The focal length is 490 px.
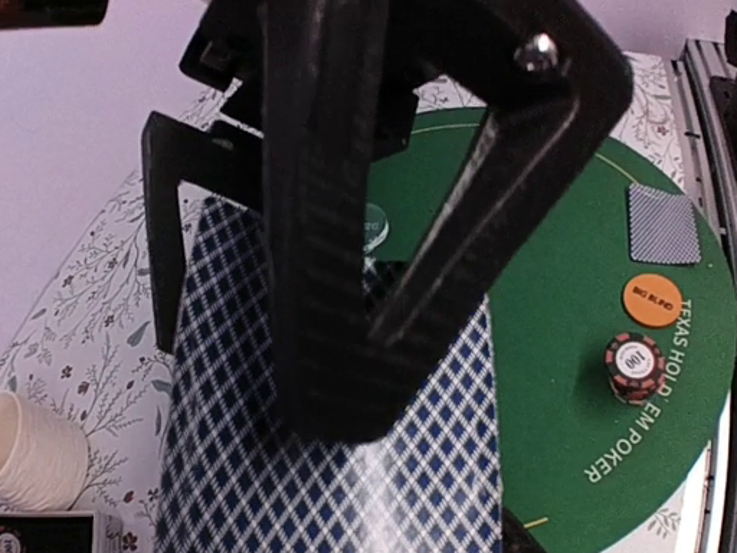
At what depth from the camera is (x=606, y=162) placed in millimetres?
438

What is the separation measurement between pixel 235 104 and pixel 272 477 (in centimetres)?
12.6

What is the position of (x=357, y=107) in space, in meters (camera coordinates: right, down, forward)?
(-0.001, -0.020, 0.054)

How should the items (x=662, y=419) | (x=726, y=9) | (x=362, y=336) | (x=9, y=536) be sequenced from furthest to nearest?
(x=726, y=9)
(x=9, y=536)
(x=662, y=419)
(x=362, y=336)

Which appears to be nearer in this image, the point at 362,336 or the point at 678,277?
the point at 362,336

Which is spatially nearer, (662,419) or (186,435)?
(186,435)

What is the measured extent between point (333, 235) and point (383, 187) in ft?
1.44

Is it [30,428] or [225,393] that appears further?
[30,428]

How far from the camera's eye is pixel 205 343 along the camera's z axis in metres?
0.08

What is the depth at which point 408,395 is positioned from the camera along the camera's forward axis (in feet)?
0.22

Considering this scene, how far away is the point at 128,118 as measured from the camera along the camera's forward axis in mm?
632

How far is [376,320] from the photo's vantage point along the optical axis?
0.06m

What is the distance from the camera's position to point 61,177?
546 mm

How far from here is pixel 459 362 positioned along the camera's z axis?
0.292 feet

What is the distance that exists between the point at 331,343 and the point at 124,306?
1.624 feet

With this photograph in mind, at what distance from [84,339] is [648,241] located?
56.2 cm

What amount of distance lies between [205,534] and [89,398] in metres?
0.44

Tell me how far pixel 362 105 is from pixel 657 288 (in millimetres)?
367

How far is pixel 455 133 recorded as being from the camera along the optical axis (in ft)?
1.69

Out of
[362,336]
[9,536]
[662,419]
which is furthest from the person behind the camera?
[9,536]

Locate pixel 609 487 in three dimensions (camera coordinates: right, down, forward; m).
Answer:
(0.155, 0.134, 0.269)

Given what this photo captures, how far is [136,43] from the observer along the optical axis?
61.1cm

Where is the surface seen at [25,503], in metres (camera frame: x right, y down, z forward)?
(-0.287, 0.189, 0.311)
